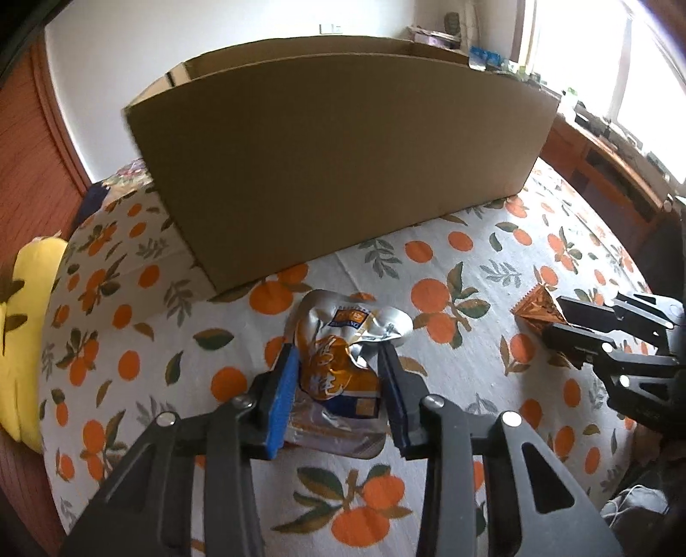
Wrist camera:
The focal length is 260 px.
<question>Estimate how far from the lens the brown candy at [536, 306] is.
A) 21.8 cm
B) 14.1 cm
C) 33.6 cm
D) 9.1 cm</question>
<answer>B)</answer>
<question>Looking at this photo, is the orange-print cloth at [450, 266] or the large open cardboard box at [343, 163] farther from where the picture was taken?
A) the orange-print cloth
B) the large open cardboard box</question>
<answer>A)</answer>
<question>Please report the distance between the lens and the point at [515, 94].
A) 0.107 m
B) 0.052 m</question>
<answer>A)</answer>
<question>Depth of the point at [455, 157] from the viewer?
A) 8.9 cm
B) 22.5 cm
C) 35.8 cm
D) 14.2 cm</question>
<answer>D)</answer>
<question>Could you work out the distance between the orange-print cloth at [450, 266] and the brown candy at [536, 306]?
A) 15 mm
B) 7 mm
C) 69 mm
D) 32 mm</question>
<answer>C)</answer>
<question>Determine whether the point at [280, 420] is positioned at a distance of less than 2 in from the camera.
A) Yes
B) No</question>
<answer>B)</answer>
